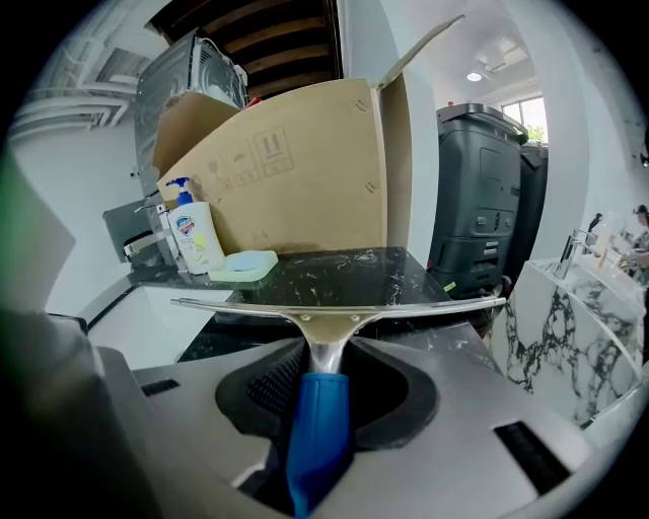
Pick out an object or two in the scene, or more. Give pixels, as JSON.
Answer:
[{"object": "blade", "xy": [336, 309]}, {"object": "dark bin", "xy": [488, 223]}, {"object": "blue handle", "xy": [316, 427]}]

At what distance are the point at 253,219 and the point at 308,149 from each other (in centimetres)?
16.9

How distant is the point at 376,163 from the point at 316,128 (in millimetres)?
108

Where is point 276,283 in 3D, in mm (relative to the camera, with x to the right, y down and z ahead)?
(-78, 35, 230)

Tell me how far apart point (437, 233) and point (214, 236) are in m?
0.867

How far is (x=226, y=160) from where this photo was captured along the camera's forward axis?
0.216 m

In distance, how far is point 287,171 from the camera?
229 mm

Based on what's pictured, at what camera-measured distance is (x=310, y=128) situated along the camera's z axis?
0.615 feet

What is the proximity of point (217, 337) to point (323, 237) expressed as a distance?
0.240 metres

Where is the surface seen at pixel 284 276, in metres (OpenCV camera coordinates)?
(-0.069, 0.026, 0.247)

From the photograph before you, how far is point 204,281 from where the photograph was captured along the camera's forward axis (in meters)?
0.259

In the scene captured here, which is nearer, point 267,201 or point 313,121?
point 313,121

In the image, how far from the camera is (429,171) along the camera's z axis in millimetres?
391

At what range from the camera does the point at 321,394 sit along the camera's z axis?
7.2 centimetres

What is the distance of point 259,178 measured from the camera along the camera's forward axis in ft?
0.777

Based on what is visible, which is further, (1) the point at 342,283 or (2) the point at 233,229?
(2) the point at 233,229

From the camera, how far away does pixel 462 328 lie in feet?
0.381

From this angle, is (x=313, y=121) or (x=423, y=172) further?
(x=423, y=172)
